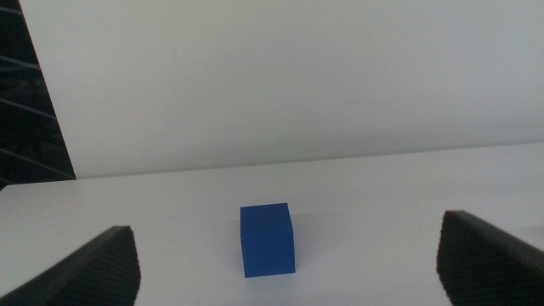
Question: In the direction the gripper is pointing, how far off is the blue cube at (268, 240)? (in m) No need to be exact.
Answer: Around 0.20m.

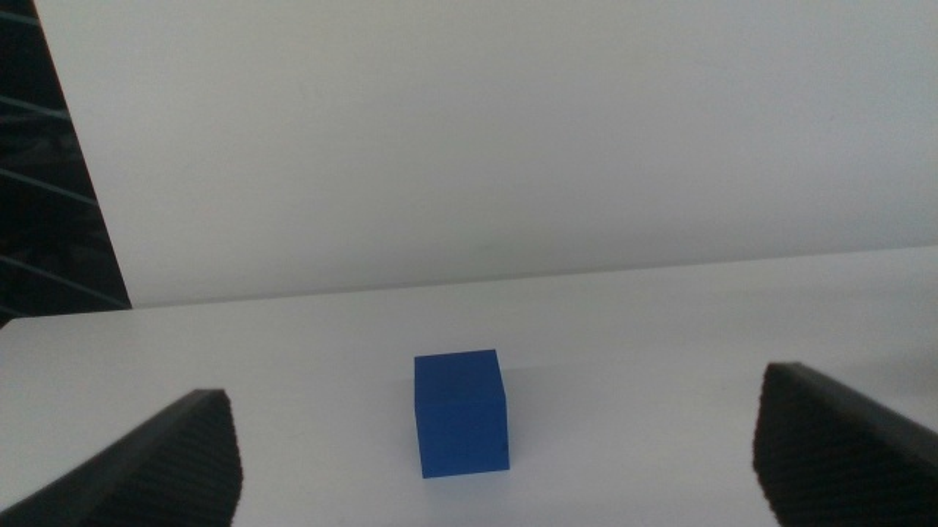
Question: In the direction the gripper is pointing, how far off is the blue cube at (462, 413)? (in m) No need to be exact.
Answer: Around 0.20m.

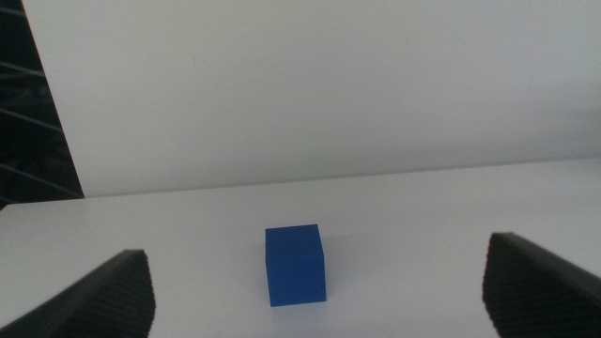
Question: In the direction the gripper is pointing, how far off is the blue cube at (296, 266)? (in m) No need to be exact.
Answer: Around 0.20m.

